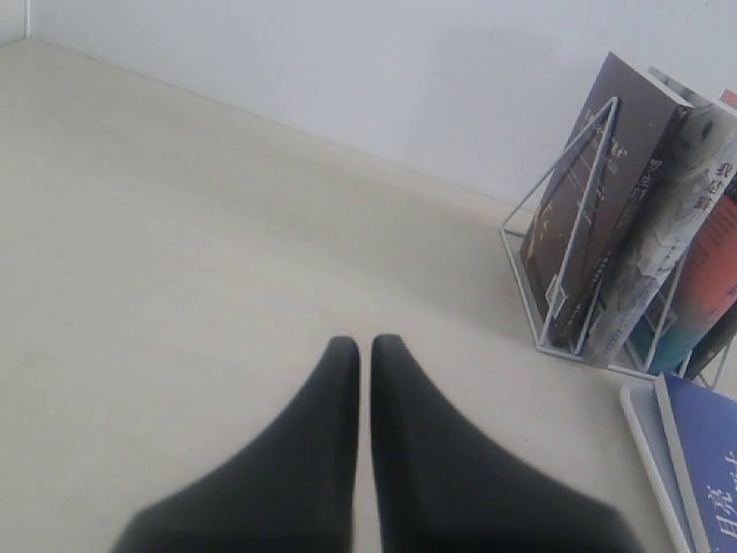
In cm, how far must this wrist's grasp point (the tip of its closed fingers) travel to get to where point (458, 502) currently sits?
6.2

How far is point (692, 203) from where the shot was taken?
38.8 cm

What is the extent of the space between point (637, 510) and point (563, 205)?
260 millimetres

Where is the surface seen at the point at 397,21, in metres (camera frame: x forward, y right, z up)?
(0.614, 0.034, 0.247)

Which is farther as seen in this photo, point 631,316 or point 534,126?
point 534,126

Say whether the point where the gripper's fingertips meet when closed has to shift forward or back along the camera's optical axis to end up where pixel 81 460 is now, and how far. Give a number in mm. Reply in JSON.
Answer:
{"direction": "forward", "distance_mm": 167}

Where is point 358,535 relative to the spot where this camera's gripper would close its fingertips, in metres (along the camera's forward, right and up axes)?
(0.177, -0.006, -0.116)

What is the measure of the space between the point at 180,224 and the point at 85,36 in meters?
0.373

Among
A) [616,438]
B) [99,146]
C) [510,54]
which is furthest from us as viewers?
[510,54]

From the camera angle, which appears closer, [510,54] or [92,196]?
[92,196]

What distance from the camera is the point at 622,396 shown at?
1.430ft

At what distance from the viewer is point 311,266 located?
470 millimetres

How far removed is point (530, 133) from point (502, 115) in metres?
0.039

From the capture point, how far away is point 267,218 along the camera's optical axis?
0.512 m

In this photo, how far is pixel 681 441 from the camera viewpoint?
1.253 feet

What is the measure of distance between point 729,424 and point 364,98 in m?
0.478

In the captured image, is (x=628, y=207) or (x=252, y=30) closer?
(x=628, y=207)

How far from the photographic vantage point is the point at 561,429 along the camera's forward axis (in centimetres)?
40.2

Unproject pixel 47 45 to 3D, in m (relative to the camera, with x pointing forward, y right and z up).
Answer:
(0.698, -0.388, 0.250)

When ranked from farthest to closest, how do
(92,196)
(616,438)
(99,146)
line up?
(99,146), (92,196), (616,438)

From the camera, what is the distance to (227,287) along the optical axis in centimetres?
42.2

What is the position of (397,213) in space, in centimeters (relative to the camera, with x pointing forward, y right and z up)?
(59.5, 3.3, 3.9)

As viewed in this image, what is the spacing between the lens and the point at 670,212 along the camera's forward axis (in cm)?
40.1

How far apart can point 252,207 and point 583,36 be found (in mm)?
384

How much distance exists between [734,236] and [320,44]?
0.450m

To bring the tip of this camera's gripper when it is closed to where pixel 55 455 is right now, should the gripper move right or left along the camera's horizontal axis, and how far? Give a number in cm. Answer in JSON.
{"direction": "left", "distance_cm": 15.6}

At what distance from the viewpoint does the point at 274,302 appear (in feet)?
1.387
